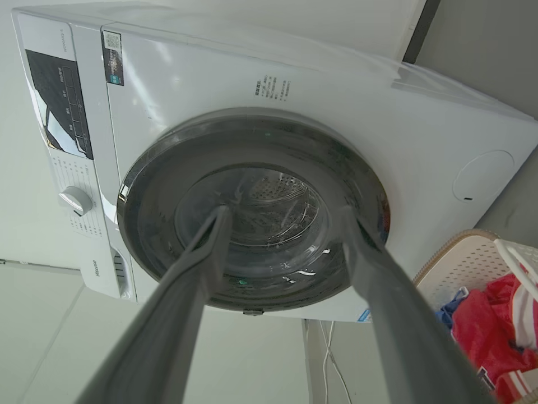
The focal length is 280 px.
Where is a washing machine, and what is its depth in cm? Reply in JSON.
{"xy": [204, 111], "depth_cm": 40.3}
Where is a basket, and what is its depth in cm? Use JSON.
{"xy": [478, 257], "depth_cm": 48.9}
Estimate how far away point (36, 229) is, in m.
1.261
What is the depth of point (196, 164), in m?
0.416
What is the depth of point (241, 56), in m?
0.363
